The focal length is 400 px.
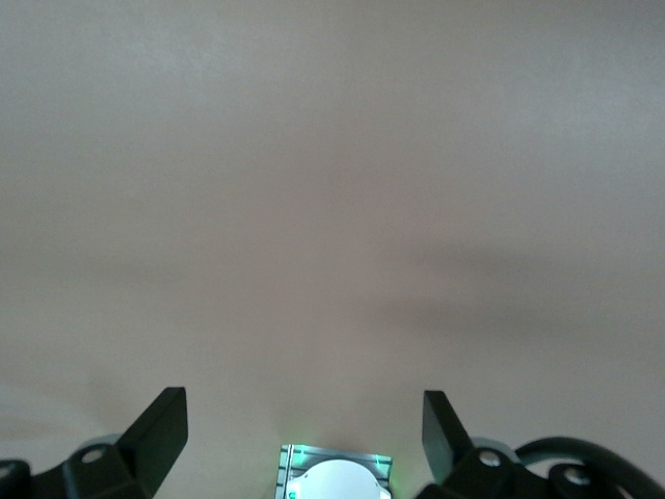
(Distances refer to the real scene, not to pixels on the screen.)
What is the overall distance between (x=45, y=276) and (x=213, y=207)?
0.290 metres

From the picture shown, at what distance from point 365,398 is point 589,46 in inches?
23.33

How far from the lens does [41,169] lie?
56.4 cm

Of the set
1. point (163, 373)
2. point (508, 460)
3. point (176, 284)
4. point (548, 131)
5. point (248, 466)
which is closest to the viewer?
point (508, 460)

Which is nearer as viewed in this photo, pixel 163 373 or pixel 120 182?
pixel 120 182

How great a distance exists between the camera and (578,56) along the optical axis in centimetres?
51.1

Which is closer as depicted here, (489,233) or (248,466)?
(489,233)

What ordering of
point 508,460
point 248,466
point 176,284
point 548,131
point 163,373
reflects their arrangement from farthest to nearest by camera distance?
point 248,466, point 163,373, point 176,284, point 548,131, point 508,460

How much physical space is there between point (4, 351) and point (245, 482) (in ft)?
1.500

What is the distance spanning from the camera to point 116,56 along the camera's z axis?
1.712 ft

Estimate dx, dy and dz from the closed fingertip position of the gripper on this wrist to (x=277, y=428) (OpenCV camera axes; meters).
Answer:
(-0.086, 0.241, 0.514)

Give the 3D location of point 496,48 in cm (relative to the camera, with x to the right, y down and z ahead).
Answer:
(20.6, -26.0, 51.0)

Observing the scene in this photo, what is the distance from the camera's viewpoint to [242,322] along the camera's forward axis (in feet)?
2.048

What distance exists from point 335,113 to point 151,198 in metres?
0.286

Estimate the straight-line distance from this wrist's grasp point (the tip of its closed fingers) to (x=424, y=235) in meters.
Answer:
0.445

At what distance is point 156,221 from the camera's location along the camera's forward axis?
22.92 inches

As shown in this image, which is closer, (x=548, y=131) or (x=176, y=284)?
(x=548, y=131)

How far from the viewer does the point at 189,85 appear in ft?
1.740

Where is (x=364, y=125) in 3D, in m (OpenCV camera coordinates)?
(0.039, -0.169, 0.538)

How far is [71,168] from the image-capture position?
0.563 metres

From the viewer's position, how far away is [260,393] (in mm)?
660

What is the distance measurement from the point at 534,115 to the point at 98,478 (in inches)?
23.27

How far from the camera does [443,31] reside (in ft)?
1.662

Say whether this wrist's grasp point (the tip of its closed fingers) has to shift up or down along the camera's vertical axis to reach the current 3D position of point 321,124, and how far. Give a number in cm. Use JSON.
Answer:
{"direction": "up", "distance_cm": 23.0}

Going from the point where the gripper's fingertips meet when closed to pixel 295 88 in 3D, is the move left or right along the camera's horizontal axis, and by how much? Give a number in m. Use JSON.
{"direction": "left", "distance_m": 0.041}

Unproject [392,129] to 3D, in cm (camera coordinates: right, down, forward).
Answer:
(7.7, -16.3, 53.9)

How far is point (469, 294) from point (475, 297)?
0.011 metres
